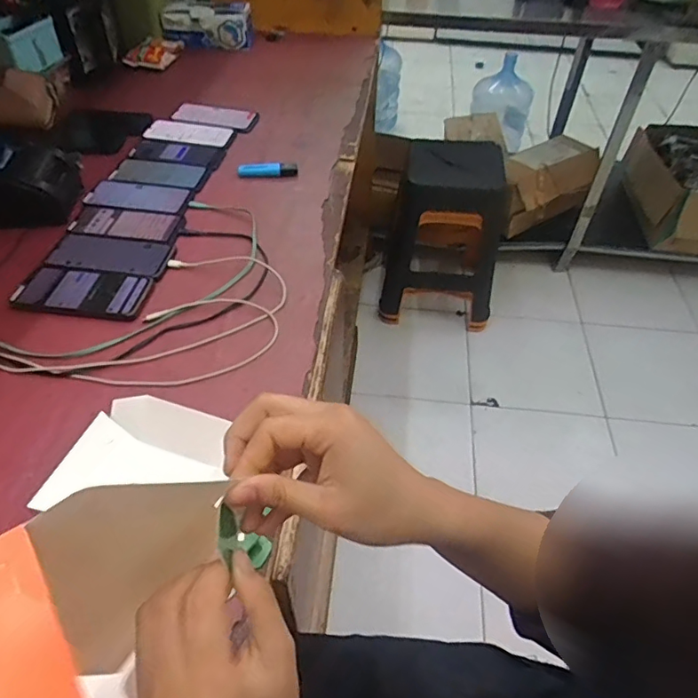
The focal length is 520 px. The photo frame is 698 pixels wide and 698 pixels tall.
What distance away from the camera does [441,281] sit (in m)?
1.835

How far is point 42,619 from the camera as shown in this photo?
0.190 m

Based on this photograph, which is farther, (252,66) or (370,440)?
(252,66)

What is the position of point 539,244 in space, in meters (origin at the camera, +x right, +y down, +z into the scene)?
(0.747, -0.409, 2.050)

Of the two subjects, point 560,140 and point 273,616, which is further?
point 560,140

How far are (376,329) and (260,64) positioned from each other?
0.905 metres

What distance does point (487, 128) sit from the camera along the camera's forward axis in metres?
2.187

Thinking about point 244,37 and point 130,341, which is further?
point 244,37

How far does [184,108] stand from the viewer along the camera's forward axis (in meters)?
1.120

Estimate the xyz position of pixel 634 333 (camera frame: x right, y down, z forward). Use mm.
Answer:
(1076, -59, 1968)

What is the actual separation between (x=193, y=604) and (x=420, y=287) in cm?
169.6

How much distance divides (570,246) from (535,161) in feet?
1.185

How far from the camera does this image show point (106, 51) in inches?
47.44

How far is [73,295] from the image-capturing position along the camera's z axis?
2.287ft

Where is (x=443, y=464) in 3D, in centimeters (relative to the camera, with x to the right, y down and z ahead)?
(28.6, 34.7, 157.8)

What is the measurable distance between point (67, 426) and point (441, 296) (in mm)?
1478

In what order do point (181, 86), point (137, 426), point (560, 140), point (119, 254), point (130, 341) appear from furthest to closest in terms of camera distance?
point (560, 140)
point (181, 86)
point (119, 254)
point (130, 341)
point (137, 426)

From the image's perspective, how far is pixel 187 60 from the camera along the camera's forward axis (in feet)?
4.154

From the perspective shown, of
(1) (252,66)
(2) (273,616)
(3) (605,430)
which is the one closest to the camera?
(2) (273,616)

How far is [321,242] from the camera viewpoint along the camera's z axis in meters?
0.802

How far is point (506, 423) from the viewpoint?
1.633 m

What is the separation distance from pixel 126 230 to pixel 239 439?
0.641m

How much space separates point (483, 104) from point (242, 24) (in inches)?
61.77
